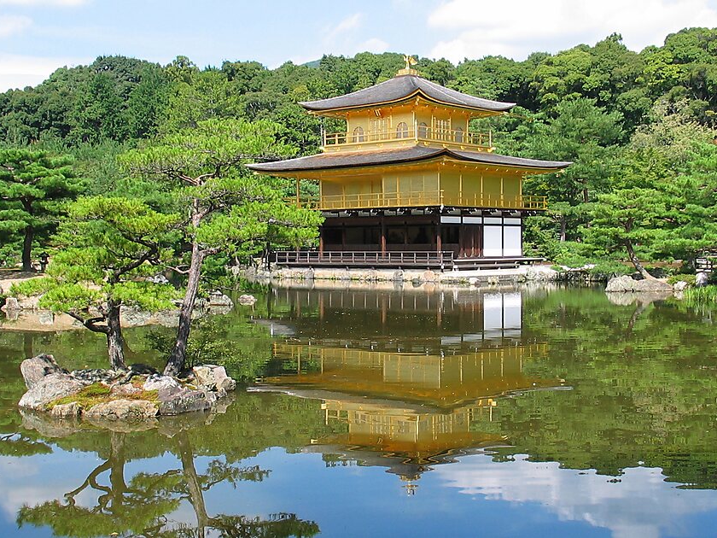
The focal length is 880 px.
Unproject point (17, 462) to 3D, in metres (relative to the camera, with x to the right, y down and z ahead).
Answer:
(-3.00, 1.70, 7.87)

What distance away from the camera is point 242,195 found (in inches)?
417

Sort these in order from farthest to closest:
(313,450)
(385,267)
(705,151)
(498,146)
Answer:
(498,146) → (385,267) → (705,151) → (313,450)

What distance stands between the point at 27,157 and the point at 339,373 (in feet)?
47.4

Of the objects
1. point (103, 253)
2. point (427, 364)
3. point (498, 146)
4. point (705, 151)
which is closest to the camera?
point (103, 253)

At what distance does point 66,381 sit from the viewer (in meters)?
9.94

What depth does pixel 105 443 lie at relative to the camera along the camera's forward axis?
27.5ft

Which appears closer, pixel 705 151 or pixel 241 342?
pixel 241 342

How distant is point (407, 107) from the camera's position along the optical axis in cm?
3460

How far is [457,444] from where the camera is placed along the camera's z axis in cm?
808

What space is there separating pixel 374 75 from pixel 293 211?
53154mm

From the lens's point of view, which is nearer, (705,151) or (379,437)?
(379,437)

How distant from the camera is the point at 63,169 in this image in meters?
22.9

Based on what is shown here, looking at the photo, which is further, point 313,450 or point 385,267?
point 385,267

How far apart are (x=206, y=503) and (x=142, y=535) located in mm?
669

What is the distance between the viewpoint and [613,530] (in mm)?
5941

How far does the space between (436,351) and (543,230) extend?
83.7ft

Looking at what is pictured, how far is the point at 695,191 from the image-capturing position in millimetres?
23572

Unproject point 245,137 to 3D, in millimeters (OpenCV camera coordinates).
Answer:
(-1361, -1591, 10656)

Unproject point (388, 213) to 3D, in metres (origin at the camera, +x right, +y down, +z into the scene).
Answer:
(1.14, -2.10, 32.92)

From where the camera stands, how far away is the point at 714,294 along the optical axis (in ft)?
74.1

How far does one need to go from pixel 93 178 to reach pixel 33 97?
42550mm

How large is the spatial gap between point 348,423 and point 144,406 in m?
2.17
